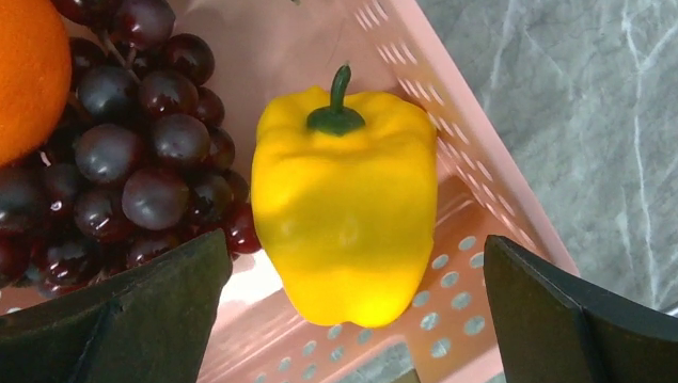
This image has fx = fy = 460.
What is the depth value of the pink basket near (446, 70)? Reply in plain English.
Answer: 123 millimetres or so.
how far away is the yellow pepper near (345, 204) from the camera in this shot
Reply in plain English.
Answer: About 153 millimetres.
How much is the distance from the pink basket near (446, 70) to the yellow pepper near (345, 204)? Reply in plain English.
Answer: It comes to 55 millimetres.
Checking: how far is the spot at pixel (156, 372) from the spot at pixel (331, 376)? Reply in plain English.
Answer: It comes to 103 millimetres.
